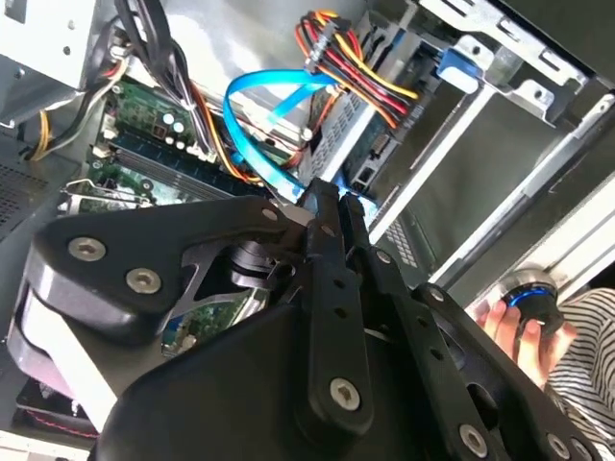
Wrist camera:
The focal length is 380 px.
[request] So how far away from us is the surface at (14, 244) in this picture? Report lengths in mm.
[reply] 266
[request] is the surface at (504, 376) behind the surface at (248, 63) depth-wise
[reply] no
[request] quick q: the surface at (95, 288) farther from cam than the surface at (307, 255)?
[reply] no
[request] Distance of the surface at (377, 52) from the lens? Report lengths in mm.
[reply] 206
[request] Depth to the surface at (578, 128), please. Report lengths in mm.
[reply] 162
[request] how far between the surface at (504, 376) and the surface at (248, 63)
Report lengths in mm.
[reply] 284
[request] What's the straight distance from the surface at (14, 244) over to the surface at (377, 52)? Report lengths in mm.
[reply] 273
